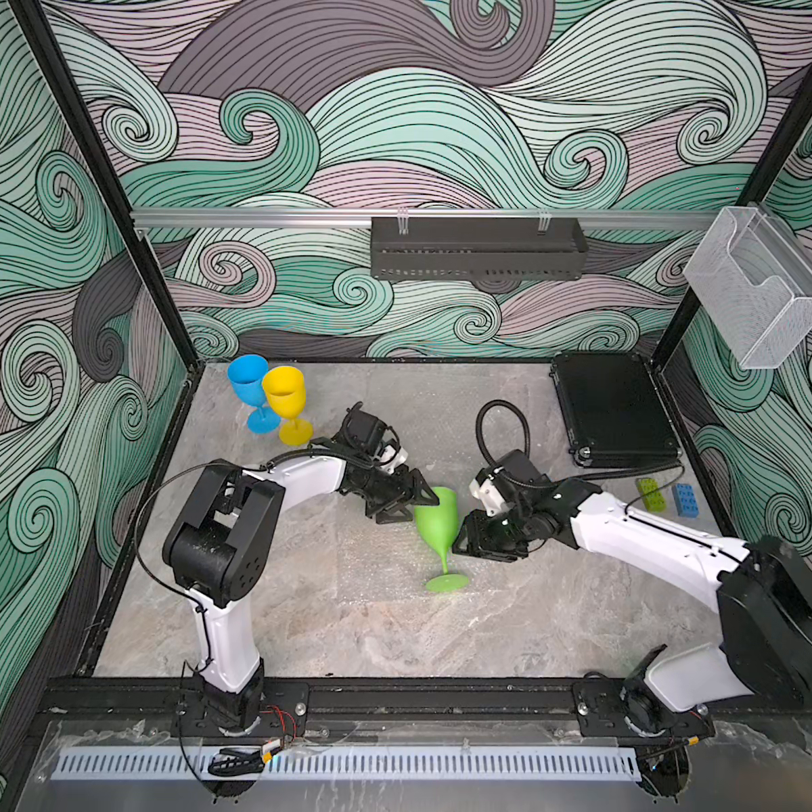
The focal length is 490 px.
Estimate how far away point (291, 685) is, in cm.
77.3
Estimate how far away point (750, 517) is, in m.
0.96
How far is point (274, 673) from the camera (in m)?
0.79
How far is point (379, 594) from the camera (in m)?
0.87
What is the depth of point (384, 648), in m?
0.81
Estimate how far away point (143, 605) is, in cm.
85.1
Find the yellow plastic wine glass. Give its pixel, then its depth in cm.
(284, 386), 102.0 cm
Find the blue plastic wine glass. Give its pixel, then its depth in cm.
(247, 373), 99.2 cm
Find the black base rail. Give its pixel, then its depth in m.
(444, 698), 0.764 m
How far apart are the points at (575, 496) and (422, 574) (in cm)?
37.1
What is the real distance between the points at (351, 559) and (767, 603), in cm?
64.2
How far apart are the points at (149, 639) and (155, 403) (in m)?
0.51
